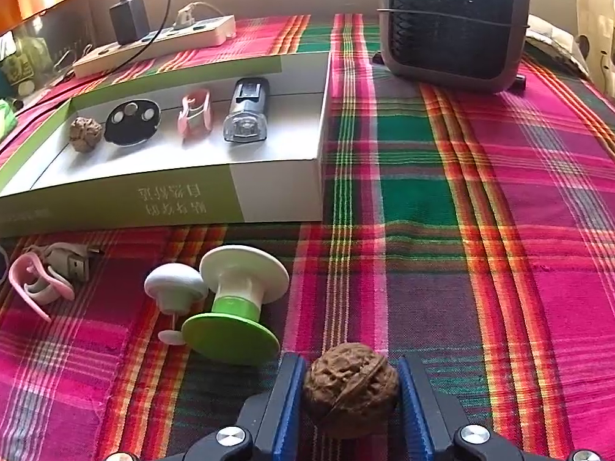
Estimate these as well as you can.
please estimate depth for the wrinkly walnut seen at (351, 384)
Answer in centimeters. 10.3 cm
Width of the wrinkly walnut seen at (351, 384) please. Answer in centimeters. 2.7 cm
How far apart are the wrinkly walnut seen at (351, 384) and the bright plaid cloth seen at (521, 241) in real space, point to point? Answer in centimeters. 11.6 cm
